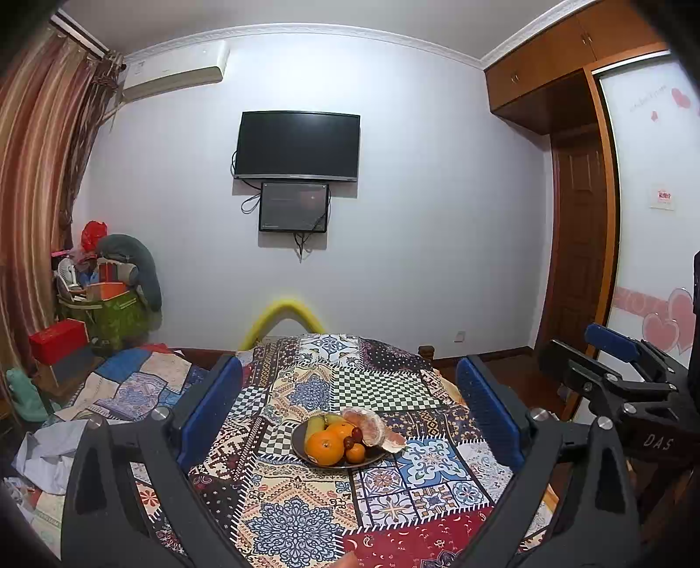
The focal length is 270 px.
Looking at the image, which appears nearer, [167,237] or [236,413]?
[236,413]

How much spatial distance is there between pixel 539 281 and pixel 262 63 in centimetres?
276.6

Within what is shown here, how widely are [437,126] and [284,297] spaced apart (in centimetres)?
154.1

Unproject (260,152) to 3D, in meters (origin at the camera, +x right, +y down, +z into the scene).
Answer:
(-0.520, -0.744, 1.362)

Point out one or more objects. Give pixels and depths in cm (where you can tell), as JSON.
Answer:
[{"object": "TV", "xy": [298, 147], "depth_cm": 139.2}, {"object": "patchwork tablecloth", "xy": [298, 516]}, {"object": "green-yellow fruit", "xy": [314, 425], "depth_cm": 47.1}, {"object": "peeled pomelo", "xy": [370, 431], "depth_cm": 41.7}, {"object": "wooden wardrobe", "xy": [582, 245]}, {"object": "patchwork bed cover", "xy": [131, 380], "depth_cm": 69.6}]

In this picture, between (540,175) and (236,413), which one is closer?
(236,413)

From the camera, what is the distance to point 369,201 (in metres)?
1.59

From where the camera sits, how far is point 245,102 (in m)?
1.34

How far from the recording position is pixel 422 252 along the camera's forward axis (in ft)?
5.61

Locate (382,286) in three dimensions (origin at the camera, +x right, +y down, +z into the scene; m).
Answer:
(0.204, 0.028, 1.709)

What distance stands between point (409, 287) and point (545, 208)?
147.4 centimetres

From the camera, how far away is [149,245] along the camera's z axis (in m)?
1.39

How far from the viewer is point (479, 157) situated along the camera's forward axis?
1.65 metres

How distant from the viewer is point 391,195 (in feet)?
5.28

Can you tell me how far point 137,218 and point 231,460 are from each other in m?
1.72

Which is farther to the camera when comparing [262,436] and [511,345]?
[511,345]

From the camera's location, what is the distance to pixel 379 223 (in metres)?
1.63

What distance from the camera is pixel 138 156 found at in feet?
4.13
